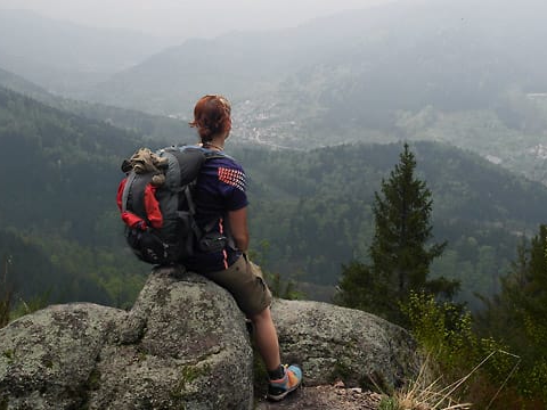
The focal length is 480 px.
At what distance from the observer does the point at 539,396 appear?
24.9 ft

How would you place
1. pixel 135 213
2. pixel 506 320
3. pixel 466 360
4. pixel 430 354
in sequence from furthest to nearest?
pixel 506 320, pixel 466 360, pixel 430 354, pixel 135 213

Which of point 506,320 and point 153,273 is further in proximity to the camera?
point 506,320

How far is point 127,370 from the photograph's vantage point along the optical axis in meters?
4.67

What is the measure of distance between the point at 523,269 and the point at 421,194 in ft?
41.6

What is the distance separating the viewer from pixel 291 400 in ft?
18.1

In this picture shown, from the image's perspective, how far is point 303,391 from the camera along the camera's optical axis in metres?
5.77

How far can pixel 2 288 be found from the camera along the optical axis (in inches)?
264

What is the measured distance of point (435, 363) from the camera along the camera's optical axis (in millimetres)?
6342

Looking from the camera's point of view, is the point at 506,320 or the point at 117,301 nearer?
the point at 117,301

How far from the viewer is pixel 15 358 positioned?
4757 mm

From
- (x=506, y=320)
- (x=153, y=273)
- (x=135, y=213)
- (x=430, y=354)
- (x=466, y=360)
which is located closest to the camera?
(x=135, y=213)

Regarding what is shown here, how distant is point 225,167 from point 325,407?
118 inches

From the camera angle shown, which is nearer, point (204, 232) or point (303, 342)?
point (204, 232)

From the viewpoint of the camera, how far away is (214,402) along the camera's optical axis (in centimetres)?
450

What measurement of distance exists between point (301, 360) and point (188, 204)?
2801mm

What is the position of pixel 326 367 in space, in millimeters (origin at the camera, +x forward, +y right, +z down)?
(6121, 678, 2080)

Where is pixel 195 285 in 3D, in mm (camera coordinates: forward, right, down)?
(5080, -827, 851)

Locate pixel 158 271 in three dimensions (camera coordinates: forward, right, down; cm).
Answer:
(529, -126, 73)

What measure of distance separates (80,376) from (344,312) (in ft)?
12.0

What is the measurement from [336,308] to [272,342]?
7.25 ft

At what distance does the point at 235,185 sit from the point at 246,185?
0.65 ft

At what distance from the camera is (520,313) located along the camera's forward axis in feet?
52.5
